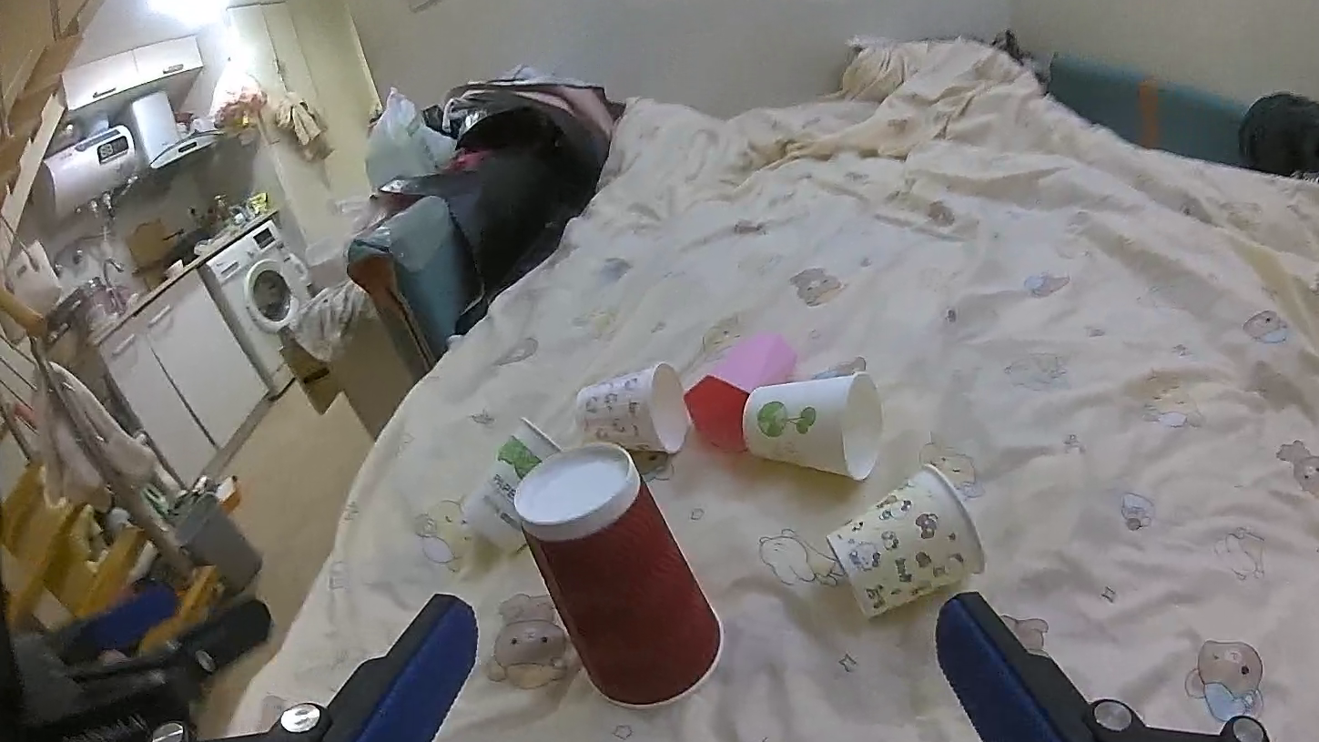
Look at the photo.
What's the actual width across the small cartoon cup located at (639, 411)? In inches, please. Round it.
roughly 2 in
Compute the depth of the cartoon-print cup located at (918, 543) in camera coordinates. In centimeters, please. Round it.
Roughly 27 cm.
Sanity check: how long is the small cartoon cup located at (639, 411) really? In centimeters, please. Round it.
Around 8 cm long.
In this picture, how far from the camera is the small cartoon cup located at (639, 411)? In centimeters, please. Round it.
It's about 41 cm away.
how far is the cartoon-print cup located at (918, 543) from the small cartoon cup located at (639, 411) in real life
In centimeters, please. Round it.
Looks like 22 cm.
